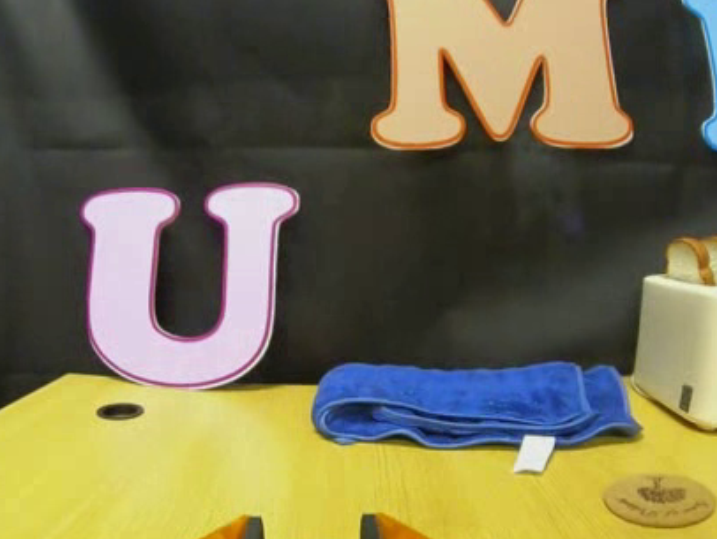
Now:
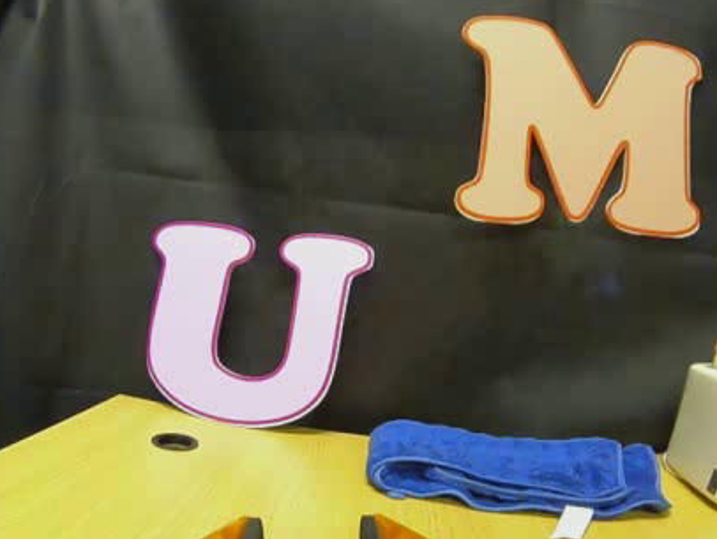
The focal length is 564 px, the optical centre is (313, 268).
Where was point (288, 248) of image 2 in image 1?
[213, 202]
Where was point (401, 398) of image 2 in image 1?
[347, 341]
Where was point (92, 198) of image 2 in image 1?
[16, 180]
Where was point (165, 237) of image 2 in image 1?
[91, 208]
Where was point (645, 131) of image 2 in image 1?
[562, 44]
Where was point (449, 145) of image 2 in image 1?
[361, 79]
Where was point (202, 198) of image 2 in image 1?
[123, 165]
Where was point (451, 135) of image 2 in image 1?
[361, 68]
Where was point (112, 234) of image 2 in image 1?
[38, 212]
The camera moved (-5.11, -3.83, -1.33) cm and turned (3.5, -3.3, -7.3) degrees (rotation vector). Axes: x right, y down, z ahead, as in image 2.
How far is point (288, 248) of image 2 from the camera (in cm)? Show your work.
Same point in image 1: (213, 202)
Lens distortion: too large to triangulate
Depth ≈ 83.6 cm
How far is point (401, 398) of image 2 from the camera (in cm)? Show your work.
Same point in image 1: (347, 341)
Lens distortion: too large to triangulate
Depth ≈ 80.9 cm
